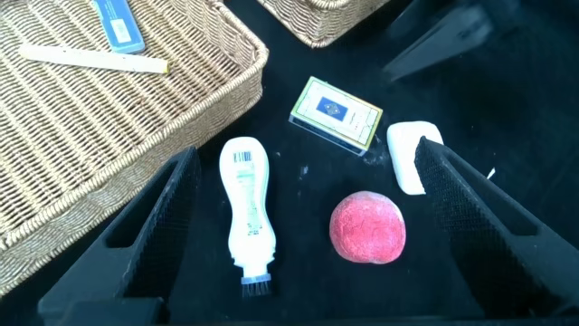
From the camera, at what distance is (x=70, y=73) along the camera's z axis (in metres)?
0.321

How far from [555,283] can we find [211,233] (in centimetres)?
26.4

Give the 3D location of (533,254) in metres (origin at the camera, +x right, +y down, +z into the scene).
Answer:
(0.060, 0.022, 0.070)

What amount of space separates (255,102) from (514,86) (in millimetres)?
377

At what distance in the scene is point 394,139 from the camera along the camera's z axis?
0.341m

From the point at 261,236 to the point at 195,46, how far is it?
250 mm

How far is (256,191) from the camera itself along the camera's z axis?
10.82 inches

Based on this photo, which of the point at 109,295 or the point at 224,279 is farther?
the point at 224,279

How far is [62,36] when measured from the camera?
0.335m

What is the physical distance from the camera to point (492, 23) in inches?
8.29

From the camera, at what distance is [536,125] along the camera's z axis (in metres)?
0.398

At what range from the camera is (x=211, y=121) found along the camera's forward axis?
11.74 inches

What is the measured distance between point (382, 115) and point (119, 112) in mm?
308

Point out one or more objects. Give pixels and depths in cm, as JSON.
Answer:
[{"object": "brush bottle", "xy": [246, 213], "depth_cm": 26.5}]

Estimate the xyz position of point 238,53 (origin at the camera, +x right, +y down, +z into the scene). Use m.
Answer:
(-0.052, -0.124, 0.335)

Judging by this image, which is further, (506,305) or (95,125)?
(95,125)

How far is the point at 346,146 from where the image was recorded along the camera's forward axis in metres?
0.340
